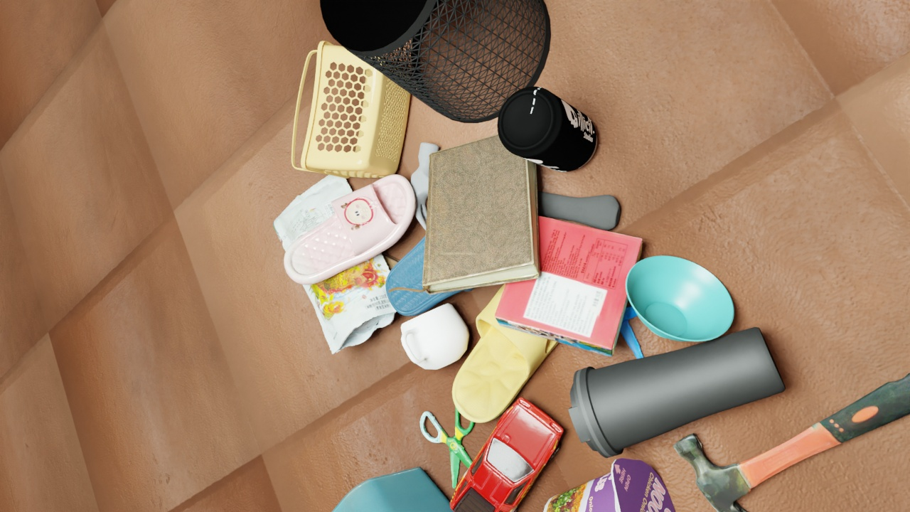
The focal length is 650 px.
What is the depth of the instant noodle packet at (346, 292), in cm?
99.0
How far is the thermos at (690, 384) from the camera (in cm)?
73.5
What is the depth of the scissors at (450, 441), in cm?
92.6
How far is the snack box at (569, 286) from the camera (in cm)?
78.9
